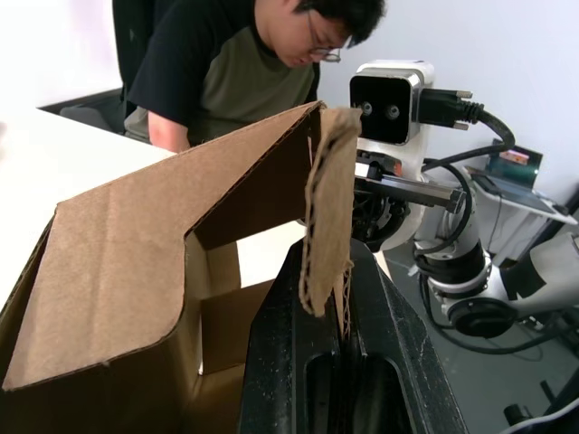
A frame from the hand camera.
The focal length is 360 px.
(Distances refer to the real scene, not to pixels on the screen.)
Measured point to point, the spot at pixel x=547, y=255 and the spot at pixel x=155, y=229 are 41 cm apart.
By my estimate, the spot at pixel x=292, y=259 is 7 cm from the camera.
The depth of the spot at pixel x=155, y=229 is 7 cm.
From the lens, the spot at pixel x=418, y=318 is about 7 cm away.
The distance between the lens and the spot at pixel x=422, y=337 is 6 cm.
